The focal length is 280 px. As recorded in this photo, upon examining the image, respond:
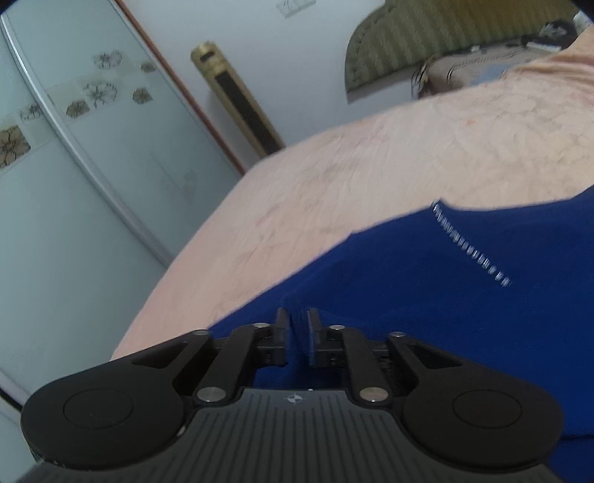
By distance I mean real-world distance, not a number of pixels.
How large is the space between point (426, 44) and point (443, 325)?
51.03 inches

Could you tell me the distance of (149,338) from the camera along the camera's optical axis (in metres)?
0.344

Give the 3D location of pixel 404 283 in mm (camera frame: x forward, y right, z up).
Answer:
(197, 84, -26)

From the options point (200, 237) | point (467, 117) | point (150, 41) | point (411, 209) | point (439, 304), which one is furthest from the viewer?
point (150, 41)

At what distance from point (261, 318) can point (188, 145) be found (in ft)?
3.829

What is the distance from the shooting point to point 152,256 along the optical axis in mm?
872

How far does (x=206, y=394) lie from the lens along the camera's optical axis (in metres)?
0.056

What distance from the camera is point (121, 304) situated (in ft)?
2.339

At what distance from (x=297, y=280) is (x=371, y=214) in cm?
10.7

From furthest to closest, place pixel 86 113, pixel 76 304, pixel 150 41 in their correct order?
1. pixel 150 41
2. pixel 86 113
3. pixel 76 304

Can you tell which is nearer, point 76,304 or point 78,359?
point 78,359

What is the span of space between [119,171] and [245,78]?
770 millimetres

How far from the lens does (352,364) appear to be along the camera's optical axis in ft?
0.230

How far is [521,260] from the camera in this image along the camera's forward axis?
14.7 centimetres

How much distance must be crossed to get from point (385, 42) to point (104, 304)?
1.458 m

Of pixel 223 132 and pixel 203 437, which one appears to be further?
pixel 223 132

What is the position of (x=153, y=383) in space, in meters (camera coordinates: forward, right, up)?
(0.056, -0.034, -0.033)

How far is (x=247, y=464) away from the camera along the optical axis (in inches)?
1.45

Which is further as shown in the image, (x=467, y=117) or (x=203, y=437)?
(x=467, y=117)

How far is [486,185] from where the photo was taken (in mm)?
222

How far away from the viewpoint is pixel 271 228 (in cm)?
39.0

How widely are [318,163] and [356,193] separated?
0.555ft

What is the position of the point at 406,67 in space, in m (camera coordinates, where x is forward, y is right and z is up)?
(0.974, 0.510, 0.819)
